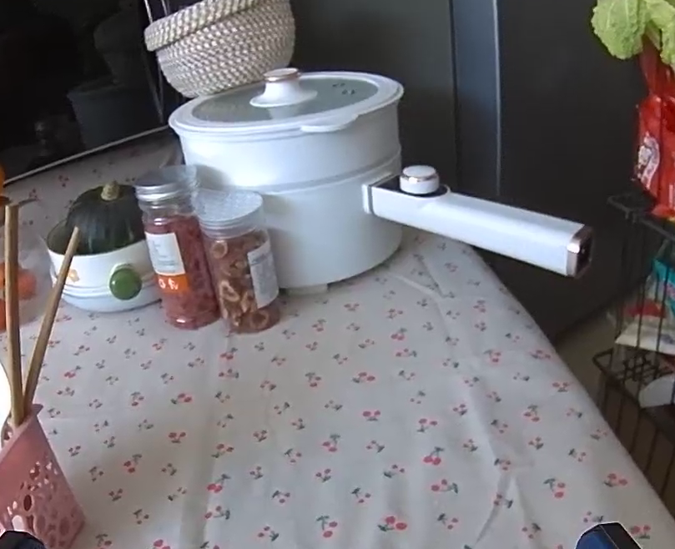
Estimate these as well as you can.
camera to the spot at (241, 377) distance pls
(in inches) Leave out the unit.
20.6

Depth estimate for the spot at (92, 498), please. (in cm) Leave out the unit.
40.9

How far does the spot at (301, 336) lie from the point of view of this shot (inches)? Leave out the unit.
22.5

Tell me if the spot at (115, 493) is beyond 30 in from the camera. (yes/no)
No.

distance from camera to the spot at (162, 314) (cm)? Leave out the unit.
62.9

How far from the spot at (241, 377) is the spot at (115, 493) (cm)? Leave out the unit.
15.3

